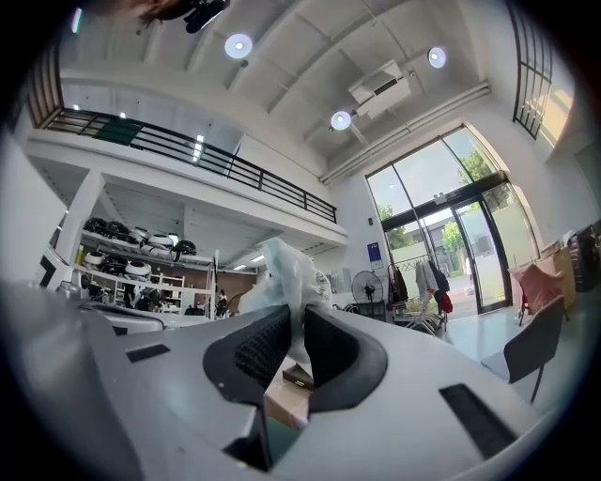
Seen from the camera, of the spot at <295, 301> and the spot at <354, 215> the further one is the spot at <354, 215>.
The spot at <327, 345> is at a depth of 0.08 m.
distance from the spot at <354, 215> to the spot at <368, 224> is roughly 0.39 m
